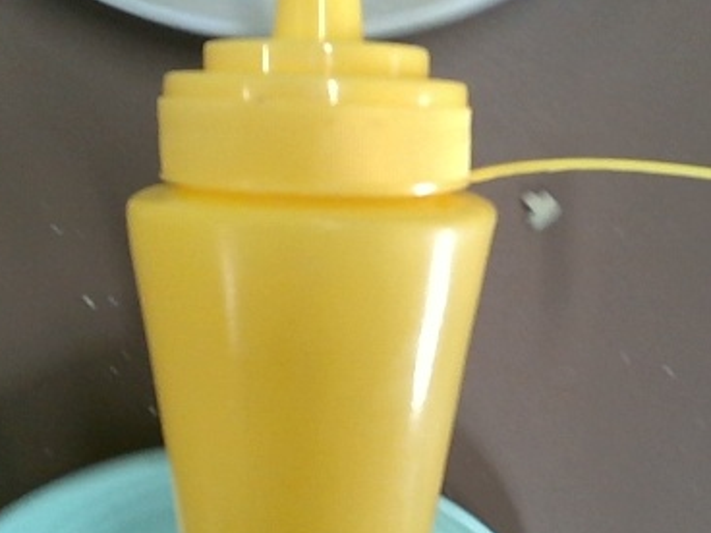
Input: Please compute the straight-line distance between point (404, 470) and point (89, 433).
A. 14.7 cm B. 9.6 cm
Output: A
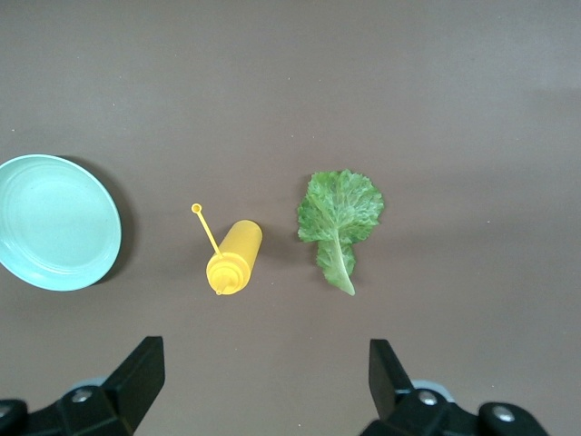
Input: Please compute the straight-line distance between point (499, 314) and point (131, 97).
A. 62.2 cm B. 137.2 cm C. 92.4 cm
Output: A
